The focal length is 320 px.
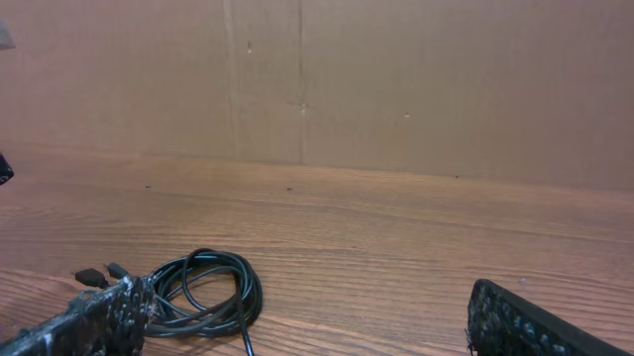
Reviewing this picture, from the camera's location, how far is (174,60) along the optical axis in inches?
24.94

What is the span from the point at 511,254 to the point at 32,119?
102.6 centimetres

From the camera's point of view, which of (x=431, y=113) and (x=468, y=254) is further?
(x=431, y=113)

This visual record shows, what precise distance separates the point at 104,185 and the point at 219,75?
296mm

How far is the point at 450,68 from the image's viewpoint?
0.535m

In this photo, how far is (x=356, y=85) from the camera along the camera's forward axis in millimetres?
578

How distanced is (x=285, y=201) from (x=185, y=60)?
0.355 meters

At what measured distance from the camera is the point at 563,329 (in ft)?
0.208

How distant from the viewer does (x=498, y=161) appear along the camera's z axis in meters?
0.575

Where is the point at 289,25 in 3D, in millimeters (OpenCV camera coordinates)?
(-43, -267, 563)

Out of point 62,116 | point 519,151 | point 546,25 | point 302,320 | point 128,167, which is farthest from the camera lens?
point 62,116

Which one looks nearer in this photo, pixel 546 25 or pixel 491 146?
pixel 546 25

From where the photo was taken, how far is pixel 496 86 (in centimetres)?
53.0

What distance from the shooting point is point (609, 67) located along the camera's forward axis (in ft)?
1.594

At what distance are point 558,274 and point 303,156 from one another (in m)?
0.444

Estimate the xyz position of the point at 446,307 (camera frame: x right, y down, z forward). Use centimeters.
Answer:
(13.3, 13.2, 32.2)

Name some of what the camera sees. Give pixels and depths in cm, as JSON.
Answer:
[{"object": "cardboard wall", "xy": [396, 79], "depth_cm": 56.0}]

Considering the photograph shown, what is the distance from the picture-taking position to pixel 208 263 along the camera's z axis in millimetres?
367
